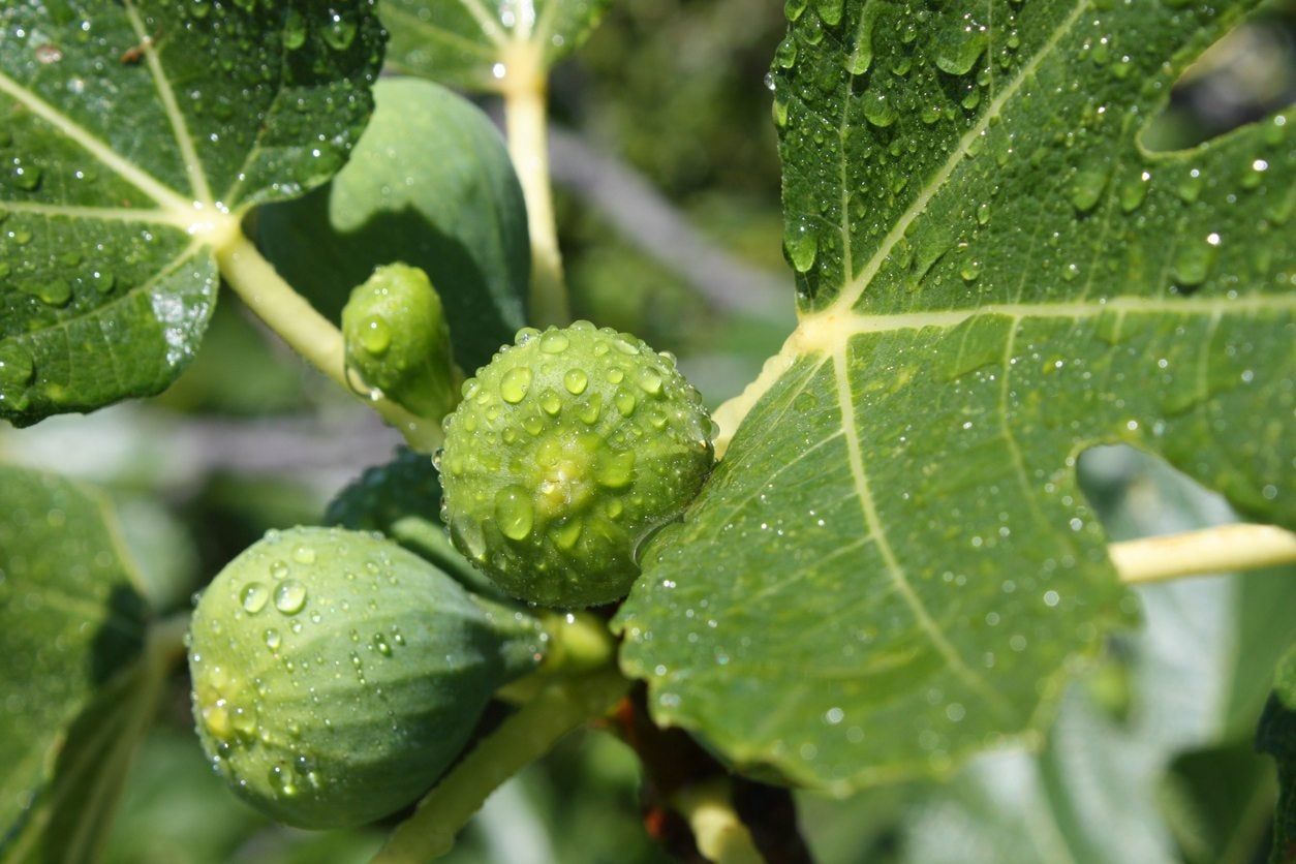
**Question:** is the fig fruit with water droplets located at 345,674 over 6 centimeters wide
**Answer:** no

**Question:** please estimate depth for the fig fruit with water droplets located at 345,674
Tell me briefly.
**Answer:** It's roughly 23.2 centimeters from the lens.

